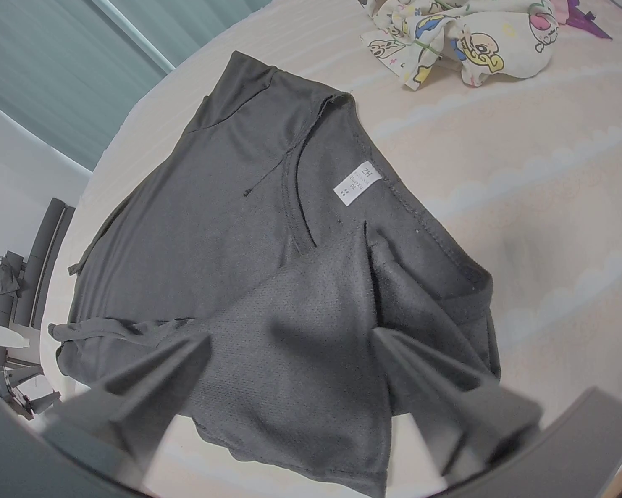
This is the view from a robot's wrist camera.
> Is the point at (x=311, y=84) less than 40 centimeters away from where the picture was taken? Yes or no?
Yes.
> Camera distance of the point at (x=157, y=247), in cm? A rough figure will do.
Approximately 21 centimeters.
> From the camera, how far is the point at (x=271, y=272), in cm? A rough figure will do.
Approximately 14 centimeters.
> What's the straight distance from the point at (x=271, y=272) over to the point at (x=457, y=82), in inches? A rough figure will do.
Approximately 9 inches.
